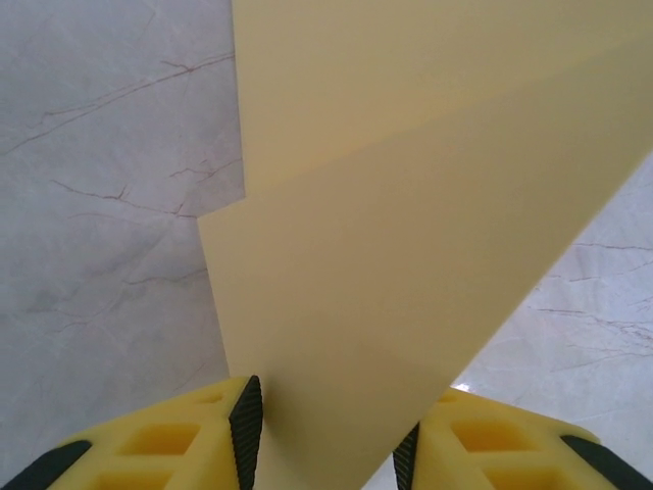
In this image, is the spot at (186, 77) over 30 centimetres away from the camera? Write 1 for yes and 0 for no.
0
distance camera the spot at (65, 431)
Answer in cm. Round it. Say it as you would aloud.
ten centimetres
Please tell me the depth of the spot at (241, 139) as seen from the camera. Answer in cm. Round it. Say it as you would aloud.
eleven centimetres
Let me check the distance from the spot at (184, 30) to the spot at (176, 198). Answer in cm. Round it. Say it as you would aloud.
five centimetres
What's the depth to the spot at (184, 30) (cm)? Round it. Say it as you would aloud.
eleven centimetres
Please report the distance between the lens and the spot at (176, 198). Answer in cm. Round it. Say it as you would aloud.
eleven centimetres
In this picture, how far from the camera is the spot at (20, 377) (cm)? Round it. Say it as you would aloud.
ten centimetres
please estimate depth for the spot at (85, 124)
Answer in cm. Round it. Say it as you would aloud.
ten centimetres
